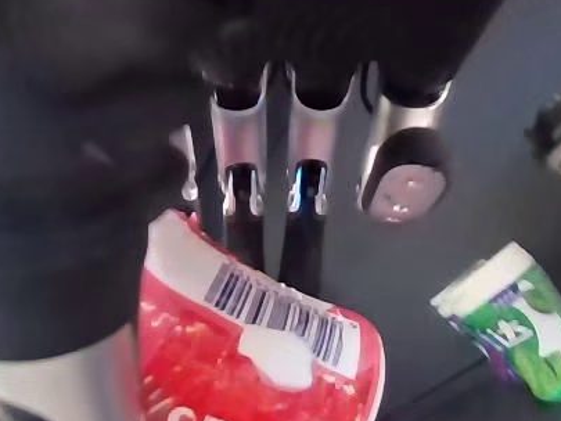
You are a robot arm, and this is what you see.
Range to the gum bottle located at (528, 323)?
Depth: 28.9cm.

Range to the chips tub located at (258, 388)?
Depth: 10.0cm.

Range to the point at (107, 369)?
Depth: 6.7cm.

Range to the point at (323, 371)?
Depth: 10.6cm.

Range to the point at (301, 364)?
Depth: 10.5cm.

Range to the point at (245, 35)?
Depth: 6.2cm.

